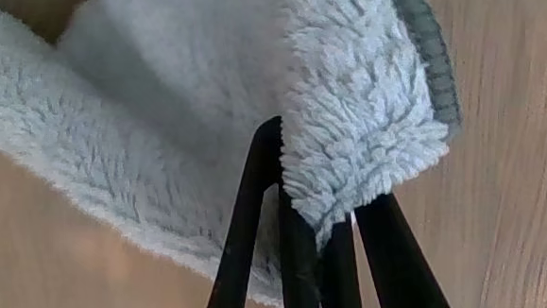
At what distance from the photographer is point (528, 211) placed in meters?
0.430

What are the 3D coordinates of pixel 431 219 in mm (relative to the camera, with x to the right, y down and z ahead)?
(103, 43, 405)

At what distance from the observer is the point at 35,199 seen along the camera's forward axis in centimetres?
28.3

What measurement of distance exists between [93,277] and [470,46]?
242 mm

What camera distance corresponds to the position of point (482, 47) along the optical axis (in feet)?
1.157

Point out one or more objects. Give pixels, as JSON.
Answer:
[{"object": "fluffy cloth", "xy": [215, 44]}]

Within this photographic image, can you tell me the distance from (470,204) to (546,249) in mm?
88

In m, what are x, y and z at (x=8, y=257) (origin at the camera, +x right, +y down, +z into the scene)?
(-0.129, 0.050, 0.292)

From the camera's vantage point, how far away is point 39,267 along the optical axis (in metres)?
0.299

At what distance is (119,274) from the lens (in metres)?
0.315

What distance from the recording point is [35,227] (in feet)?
0.949

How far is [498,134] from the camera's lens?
15.42 inches

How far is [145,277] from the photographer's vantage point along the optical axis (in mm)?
322
